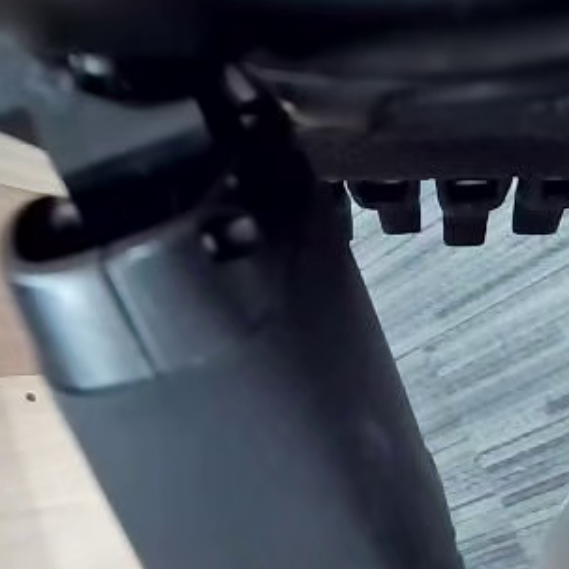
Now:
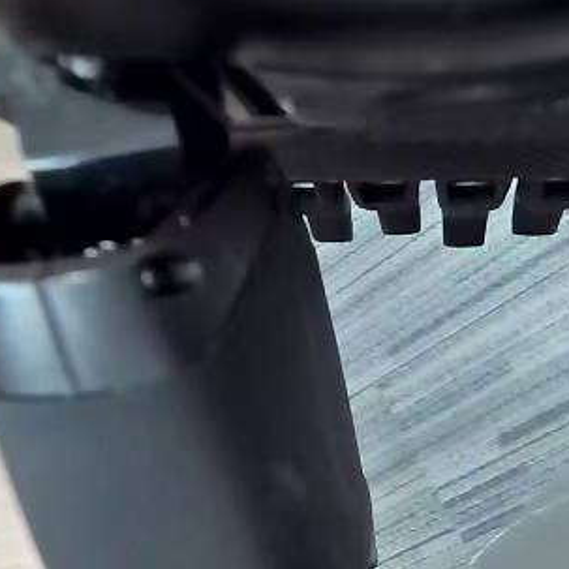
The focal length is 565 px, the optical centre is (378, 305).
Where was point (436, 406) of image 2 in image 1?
[483, 371]
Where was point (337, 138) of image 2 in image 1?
on the gripper
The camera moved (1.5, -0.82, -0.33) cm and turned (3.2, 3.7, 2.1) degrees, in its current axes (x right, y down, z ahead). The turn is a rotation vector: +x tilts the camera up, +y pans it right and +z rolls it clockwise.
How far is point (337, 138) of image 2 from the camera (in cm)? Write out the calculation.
Match in image 1: it moves with the camera, so can't triangulate
Depth ≈ 6.7 cm
